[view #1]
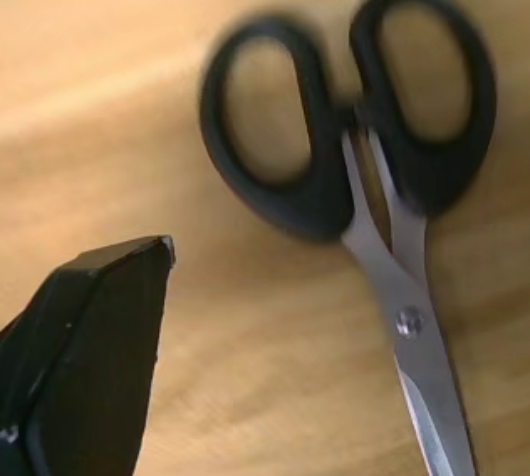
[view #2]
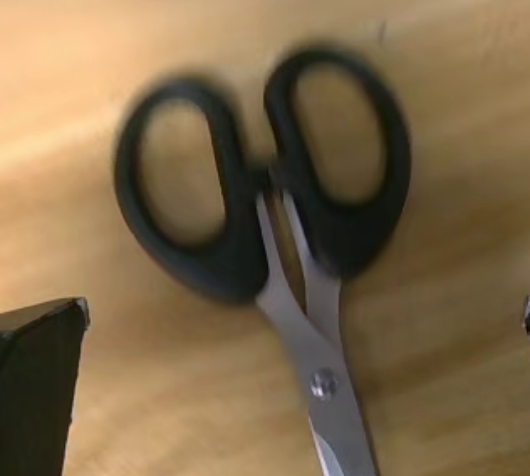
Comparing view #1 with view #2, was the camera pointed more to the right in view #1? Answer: No.
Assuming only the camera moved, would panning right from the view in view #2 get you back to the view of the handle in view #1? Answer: No.
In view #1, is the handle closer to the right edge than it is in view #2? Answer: Yes.
